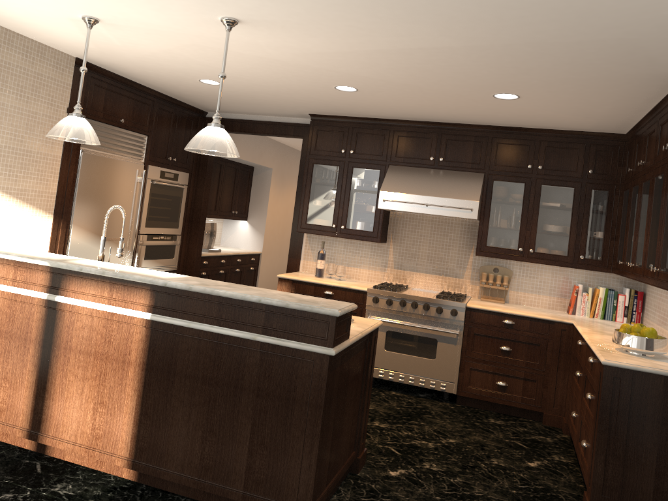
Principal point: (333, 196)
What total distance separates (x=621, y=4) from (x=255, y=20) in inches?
74.1

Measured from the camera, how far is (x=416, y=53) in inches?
140

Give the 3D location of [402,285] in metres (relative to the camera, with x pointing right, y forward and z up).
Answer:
(0.69, 5.82, -0.90)

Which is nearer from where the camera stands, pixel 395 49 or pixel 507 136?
pixel 395 49

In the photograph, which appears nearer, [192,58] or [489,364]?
[192,58]

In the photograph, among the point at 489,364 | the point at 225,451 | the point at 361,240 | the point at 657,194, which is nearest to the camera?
the point at 225,451

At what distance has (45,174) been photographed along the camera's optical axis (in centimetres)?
459

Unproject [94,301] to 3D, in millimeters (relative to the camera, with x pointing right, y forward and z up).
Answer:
(-1304, 3141, -573)

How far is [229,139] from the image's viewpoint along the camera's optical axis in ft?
10.7

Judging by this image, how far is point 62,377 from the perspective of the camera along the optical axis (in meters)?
3.18

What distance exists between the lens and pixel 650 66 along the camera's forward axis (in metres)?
3.27

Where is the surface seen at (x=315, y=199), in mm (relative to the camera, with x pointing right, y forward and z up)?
(-194, 6009, -34)

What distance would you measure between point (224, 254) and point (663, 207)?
5261mm

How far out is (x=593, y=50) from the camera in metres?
3.11

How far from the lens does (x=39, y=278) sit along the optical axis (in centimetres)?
328

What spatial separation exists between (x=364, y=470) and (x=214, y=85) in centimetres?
340

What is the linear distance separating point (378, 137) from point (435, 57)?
2.29 metres

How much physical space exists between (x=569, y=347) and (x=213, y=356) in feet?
10.8

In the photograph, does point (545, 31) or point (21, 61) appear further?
point (21, 61)

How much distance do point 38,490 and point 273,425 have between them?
1.24m

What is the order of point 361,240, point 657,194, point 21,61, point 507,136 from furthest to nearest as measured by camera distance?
point 361,240, point 507,136, point 21,61, point 657,194

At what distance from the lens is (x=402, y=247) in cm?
599

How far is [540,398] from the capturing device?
194 inches
